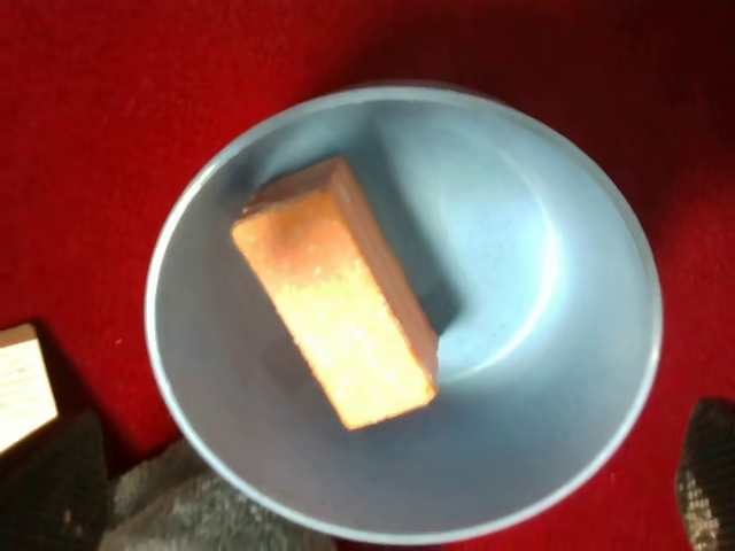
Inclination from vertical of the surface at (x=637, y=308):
8°
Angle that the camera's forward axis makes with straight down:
22°
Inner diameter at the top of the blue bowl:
11.1 cm
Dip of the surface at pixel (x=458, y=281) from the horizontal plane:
1°
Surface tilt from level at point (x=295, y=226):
3°
